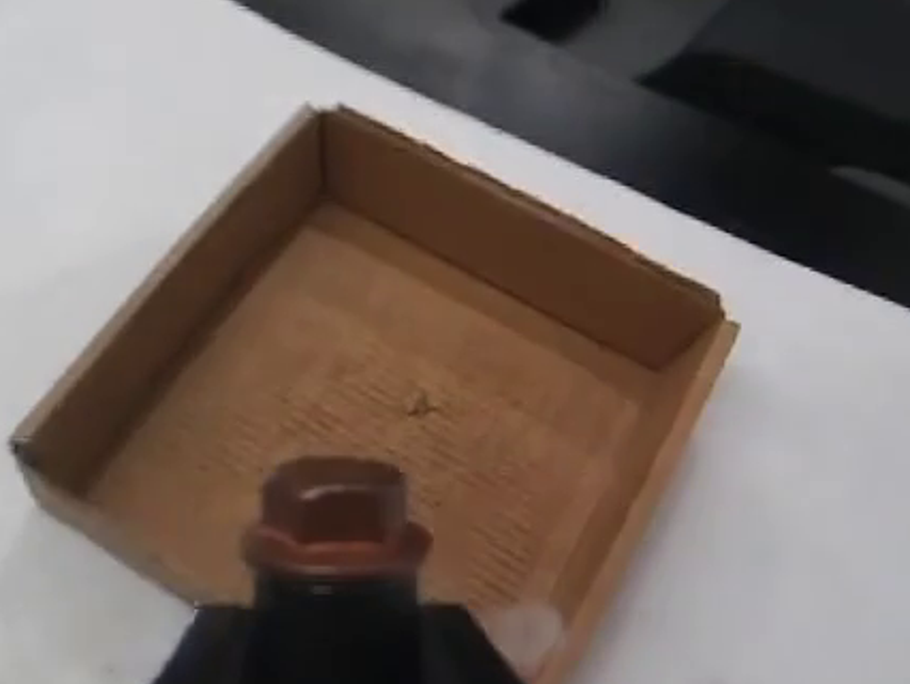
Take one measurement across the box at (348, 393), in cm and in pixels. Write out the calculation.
Actual size ≈ 15.4 cm
Edge pixels: (138, 290), (639, 535)
Apparent size = √((639 - 138)² + (535 - 290)²) = 558 px
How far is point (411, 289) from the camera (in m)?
0.358
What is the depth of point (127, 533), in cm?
28.3
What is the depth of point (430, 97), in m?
0.409
